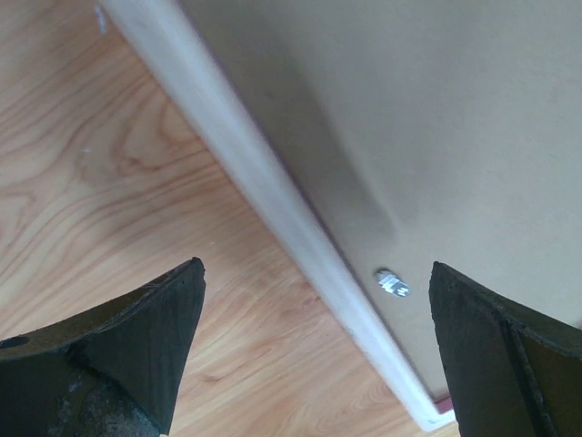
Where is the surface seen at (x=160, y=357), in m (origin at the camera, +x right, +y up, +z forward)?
(-0.035, -0.038, 0.109)

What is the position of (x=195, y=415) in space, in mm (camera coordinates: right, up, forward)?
(-55, -114, 229)

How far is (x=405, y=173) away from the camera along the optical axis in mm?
162

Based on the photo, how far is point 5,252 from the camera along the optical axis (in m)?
0.15

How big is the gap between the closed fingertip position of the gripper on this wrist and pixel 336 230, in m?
0.03

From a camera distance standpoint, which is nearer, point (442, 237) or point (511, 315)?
point (511, 315)

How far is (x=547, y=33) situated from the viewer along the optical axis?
13.6 cm

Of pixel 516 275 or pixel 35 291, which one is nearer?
pixel 35 291

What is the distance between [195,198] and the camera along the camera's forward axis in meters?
0.15

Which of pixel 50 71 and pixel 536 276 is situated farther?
pixel 536 276

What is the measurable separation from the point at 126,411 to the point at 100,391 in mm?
14

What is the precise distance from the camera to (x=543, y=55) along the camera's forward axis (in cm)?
14.0

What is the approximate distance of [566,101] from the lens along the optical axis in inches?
6.00

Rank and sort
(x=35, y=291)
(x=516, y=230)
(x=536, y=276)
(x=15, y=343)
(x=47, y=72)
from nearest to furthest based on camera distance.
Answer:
(x=15, y=343) → (x=47, y=72) → (x=35, y=291) → (x=516, y=230) → (x=536, y=276)

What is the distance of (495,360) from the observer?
0.296 ft

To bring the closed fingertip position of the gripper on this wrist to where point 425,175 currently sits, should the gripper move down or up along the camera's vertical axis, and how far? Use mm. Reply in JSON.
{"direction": "up", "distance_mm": 37}

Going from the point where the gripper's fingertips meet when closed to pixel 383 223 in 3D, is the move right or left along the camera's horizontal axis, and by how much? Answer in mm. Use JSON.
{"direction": "right", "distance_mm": 32}

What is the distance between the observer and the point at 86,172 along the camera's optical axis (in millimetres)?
141

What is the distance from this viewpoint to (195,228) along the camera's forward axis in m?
0.16

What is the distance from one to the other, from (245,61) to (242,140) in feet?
0.09

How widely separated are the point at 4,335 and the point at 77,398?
0.441ft

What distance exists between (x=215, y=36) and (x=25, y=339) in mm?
95

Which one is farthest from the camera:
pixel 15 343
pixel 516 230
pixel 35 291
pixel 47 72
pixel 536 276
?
pixel 536 276

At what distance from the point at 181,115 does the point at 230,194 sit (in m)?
0.04

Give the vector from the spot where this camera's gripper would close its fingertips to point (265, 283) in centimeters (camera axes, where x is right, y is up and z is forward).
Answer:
(-2.1, -1.1, 3.3)

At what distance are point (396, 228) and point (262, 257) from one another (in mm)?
62

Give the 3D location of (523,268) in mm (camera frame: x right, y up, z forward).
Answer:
(127, -27, 205)
